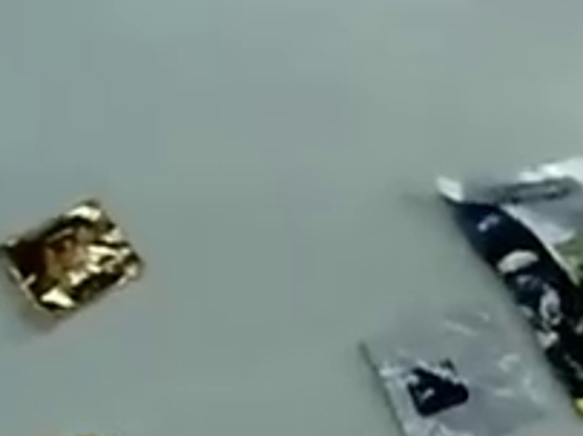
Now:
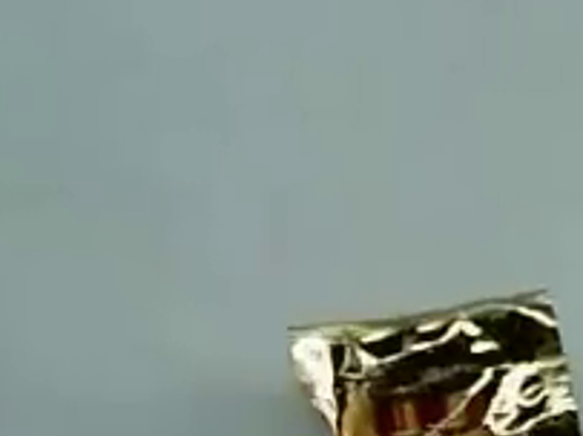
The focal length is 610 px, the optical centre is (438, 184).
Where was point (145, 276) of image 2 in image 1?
[138, 209]
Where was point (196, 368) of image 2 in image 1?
[178, 241]
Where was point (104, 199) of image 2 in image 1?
[104, 181]
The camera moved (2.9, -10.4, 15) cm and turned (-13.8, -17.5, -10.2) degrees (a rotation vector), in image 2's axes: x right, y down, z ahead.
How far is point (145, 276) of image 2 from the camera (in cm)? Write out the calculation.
Same point in image 1: (138, 209)
Lens distortion: too large to triangulate
Depth by eye ≈ 15.8 cm
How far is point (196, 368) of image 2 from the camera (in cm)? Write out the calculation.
Same point in image 1: (178, 241)
Lens distortion: too large to triangulate
Depth by eye ≈ 14.5 cm
